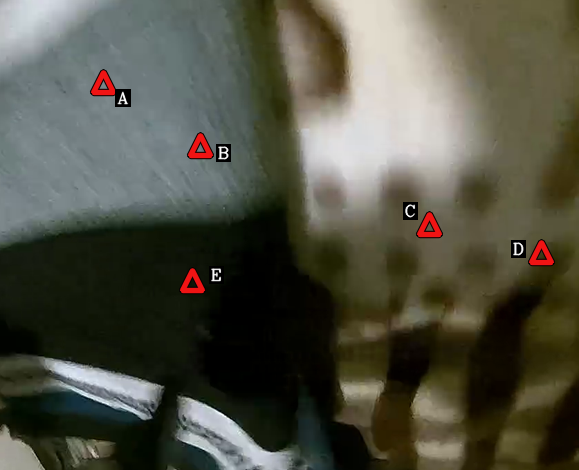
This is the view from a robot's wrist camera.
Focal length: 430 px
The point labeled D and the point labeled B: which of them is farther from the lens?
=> point labeled B
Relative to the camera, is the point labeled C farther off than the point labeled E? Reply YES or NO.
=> NO
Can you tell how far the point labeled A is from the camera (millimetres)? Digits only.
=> 92
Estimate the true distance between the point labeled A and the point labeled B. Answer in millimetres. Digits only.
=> 32
